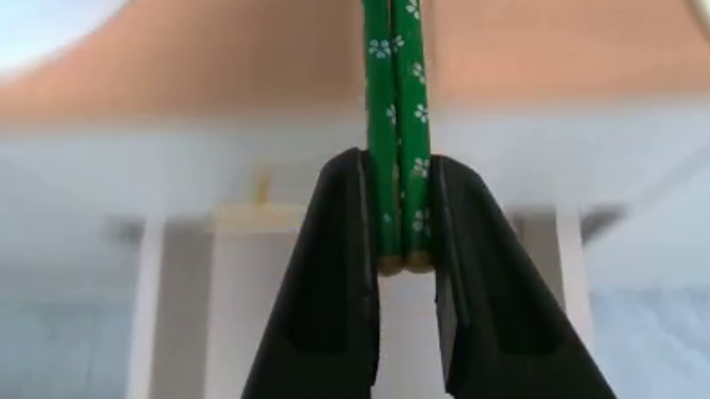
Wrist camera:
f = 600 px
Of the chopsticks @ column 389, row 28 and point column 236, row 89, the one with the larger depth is point column 236, row 89.
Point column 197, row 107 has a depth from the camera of 0.213 m.
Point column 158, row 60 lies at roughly 0.221 m from the camera.
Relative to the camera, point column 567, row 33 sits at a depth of 0.210 m.
